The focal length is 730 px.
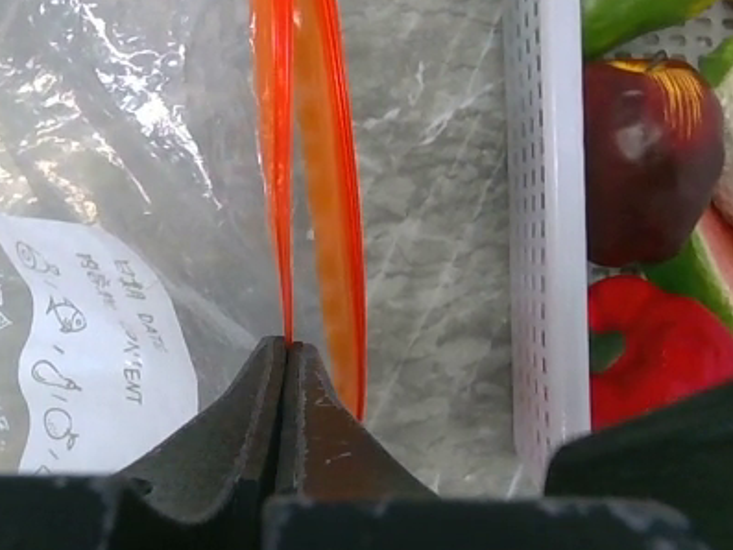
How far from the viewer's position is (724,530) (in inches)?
5.37

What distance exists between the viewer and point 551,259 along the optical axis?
0.787 ft

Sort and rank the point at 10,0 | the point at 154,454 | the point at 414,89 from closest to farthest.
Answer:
the point at 154,454 → the point at 10,0 → the point at 414,89

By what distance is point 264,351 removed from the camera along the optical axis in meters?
0.134

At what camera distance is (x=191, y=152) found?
0.990 feet

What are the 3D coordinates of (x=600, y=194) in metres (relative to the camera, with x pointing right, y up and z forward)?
(0.092, 0.031, 0.289)

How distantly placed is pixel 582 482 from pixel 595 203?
171 mm

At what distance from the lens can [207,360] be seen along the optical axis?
302 millimetres

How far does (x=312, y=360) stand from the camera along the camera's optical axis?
129mm

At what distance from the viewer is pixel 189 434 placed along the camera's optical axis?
93 mm

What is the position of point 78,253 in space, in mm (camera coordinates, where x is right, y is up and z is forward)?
(-117, 9, 287)

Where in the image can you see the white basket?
(545,192)

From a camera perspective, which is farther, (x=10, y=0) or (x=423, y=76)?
(x=423, y=76)

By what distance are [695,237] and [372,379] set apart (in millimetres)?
156

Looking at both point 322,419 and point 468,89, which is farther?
point 468,89

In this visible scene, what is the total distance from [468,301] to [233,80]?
0.146 m

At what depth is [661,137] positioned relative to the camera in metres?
0.276

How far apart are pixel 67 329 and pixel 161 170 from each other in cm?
7.6
